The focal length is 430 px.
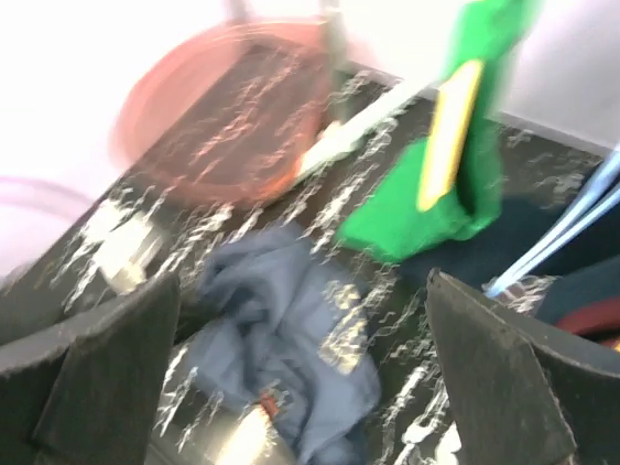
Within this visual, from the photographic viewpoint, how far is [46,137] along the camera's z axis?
0.68 metres

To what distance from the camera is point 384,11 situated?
0.72 m

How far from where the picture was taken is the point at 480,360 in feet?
0.34

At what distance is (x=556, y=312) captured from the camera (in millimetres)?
327

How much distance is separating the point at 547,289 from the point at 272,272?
0.29m

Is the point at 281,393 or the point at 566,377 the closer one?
the point at 566,377

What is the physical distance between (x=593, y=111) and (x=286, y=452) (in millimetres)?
649

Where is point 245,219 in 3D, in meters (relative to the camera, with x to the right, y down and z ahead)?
(-0.108, -0.021, 0.716)

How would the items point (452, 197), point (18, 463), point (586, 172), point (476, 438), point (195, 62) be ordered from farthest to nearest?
point (195, 62), point (586, 172), point (452, 197), point (476, 438), point (18, 463)

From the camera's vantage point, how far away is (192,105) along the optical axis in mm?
877

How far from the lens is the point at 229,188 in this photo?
0.75 m

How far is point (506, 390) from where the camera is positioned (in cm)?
9.1

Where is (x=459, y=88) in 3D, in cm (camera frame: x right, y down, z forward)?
(8.8, -8.4, 25.2)

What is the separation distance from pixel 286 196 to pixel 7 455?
66.7 cm

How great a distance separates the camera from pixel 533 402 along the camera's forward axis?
0.08 meters

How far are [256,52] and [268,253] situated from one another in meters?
0.57

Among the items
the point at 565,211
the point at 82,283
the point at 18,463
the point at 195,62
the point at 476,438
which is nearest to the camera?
the point at 18,463

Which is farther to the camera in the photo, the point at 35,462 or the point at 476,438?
the point at 476,438

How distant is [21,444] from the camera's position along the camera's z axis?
0.07 metres

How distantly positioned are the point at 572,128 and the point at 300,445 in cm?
62.6

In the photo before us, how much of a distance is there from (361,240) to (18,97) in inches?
21.56

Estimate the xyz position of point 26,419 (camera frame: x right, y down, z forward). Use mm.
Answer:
(-45, 30, 68)

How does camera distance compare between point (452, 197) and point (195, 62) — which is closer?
point (452, 197)
